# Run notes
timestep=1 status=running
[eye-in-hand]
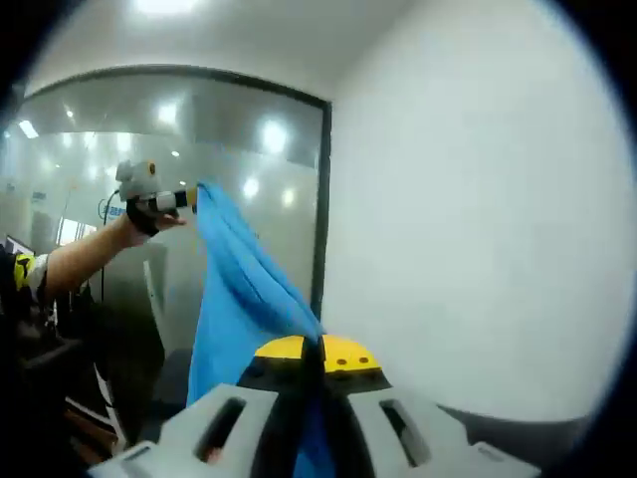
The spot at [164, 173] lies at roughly 80 centimeters from the camera.
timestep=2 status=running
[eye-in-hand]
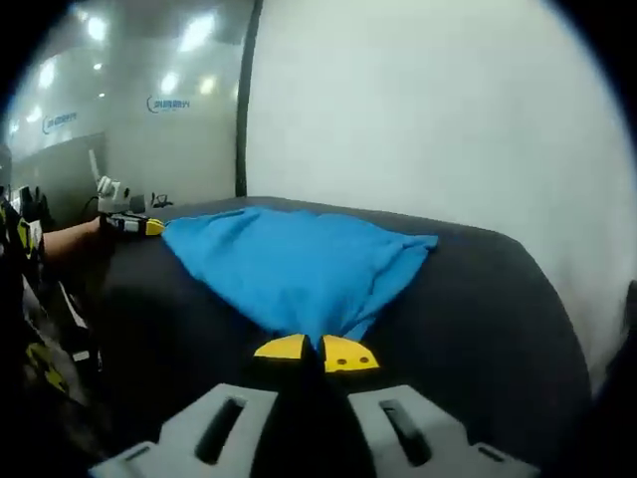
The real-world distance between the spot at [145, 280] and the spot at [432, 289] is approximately 31 centimeters.
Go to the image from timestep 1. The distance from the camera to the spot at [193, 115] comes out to 90 centimeters.
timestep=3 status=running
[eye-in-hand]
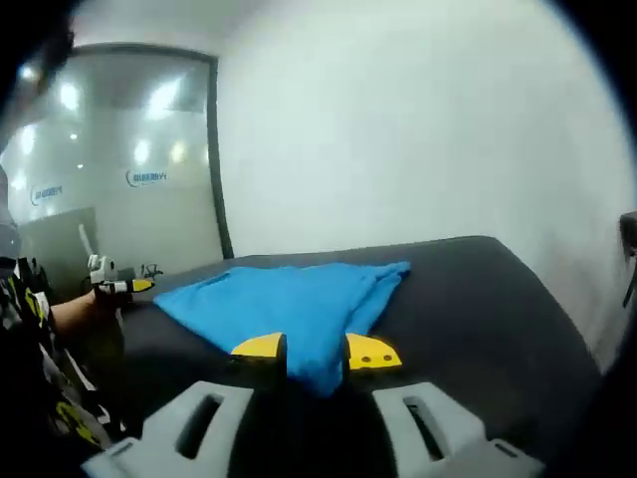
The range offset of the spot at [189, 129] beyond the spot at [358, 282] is 70 centimeters.
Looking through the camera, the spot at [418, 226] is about 59 centimeters away.
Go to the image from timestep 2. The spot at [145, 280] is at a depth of 18 centimeters.
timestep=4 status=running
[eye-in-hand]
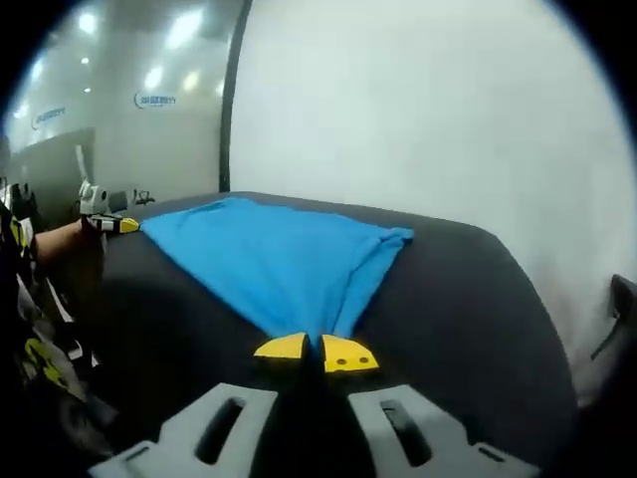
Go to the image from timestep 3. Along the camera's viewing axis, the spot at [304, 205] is 83 centimeters out.
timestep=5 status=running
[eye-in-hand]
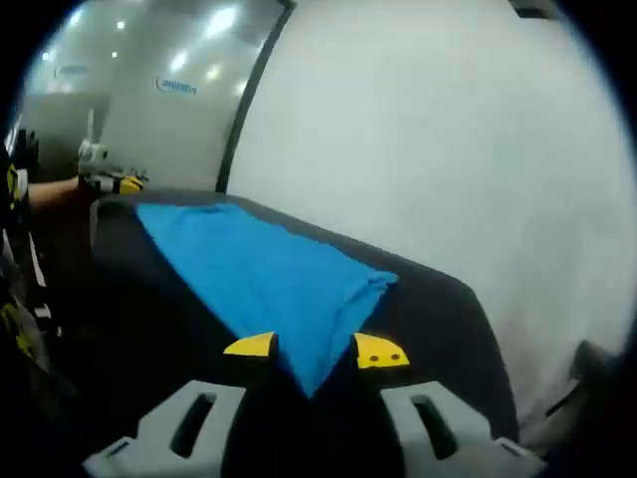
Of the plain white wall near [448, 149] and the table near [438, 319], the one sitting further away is the plain white wall.
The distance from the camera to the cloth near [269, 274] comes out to 26 centimeters.
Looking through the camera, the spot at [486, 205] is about 47 centimeters away.
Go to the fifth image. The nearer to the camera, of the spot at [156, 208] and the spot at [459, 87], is the spot at [156, 208].
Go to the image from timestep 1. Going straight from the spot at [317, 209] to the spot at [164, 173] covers 84 centimeters.
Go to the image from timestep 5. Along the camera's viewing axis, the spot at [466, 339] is 21 centimeters out.
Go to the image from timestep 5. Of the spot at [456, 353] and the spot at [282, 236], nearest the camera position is the spot at [456, 353].
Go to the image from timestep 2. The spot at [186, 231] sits 30 centimeters from the camera.
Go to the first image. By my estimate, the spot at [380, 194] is 77 centimeters from the camera.
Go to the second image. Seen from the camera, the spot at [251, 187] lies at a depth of 110 centimeters.
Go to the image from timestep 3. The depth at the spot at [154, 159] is 84 centimeters.
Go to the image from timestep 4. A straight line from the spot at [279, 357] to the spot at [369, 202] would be 64 centimeters long.
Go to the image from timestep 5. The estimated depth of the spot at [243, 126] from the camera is 103 centimeters.
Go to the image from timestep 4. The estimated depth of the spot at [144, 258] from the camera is 22 centimeters.
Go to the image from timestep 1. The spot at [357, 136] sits 96 centimeters from the camera.
